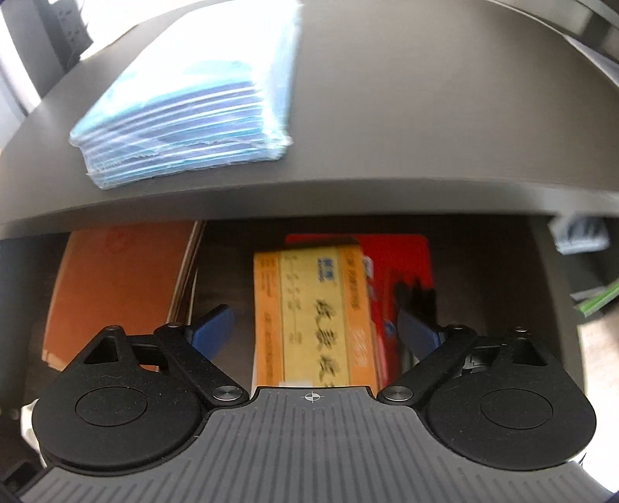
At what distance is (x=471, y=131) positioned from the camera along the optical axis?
0.359 feet

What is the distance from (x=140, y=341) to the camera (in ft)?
0.259

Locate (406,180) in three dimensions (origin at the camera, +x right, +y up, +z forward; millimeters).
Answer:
(33, 25, 98)

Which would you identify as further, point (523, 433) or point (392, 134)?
point (392, 134)

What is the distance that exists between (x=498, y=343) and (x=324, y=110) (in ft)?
0.386

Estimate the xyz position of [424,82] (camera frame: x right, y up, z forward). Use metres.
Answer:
(0.061, 0.092, 0.131)

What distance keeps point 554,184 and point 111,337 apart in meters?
0.183

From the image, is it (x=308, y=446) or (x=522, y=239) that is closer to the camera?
(x=308, y=446)

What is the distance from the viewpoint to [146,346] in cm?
7.8

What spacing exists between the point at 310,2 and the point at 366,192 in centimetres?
31.9

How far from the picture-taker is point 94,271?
20.7 cm

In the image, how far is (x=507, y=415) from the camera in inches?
1.72

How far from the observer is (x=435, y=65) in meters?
0.143

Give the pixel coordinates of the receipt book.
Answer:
(309, 309)

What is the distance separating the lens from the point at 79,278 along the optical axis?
0.672 ft

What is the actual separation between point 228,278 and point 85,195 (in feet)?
0.441

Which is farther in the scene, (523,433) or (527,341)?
(527,341)

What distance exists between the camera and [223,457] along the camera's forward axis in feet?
0.129
